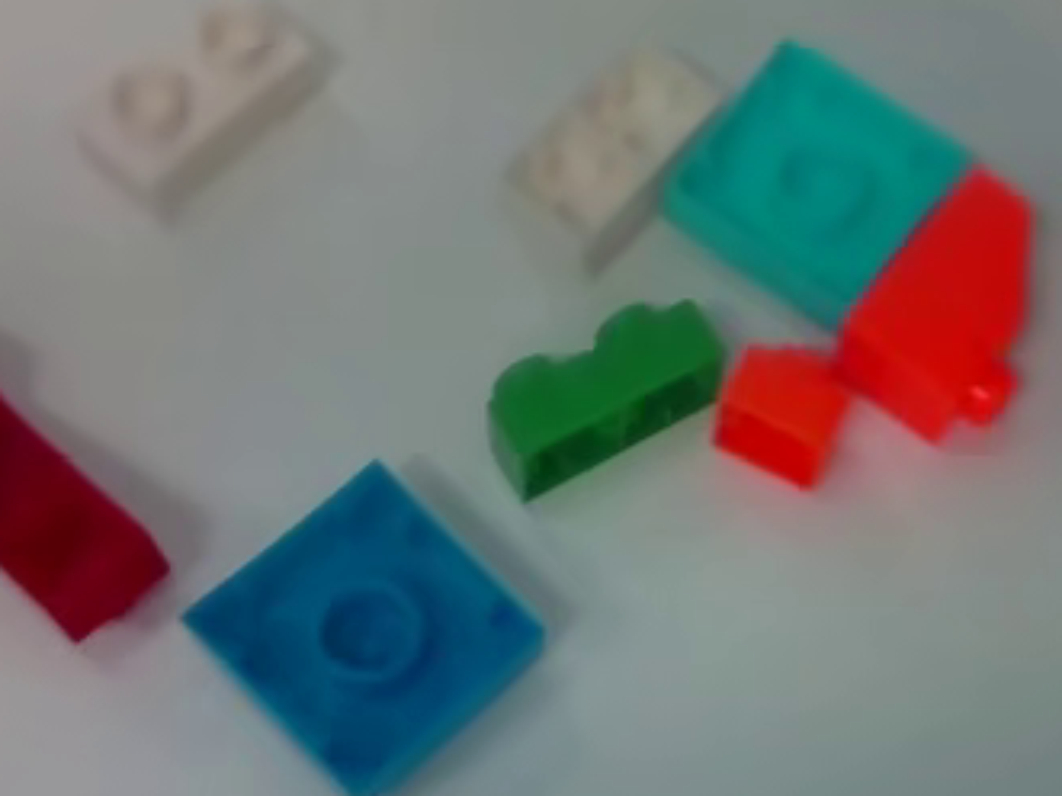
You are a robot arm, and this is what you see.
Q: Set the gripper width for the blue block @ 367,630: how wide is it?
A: 1.2 inches
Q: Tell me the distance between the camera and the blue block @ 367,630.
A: 9.5 inches
